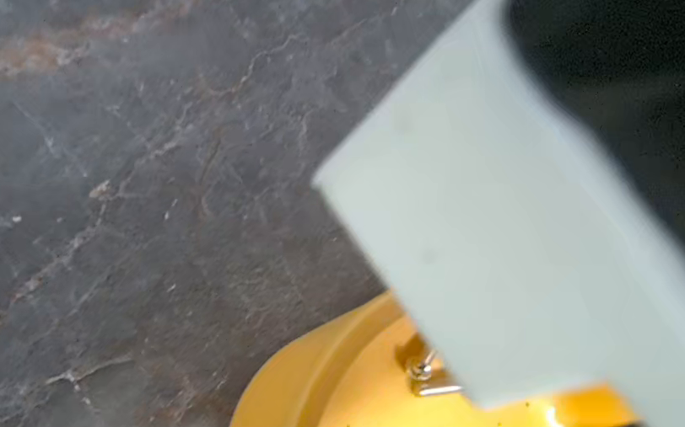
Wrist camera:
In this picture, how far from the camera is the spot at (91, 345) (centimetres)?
I'd estimate 14.8 centimetres.
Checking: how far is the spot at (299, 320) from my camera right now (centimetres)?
18.5 centimetres from the camera.
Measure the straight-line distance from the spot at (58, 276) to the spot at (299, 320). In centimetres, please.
Close to 7.6 centimetres.
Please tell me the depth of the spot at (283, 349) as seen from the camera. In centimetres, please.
About 17.1 centimetres from the camera.
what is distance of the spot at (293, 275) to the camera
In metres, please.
The camera is 0.187 metres from the spot at (293, 275).
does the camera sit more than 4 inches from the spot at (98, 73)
yes
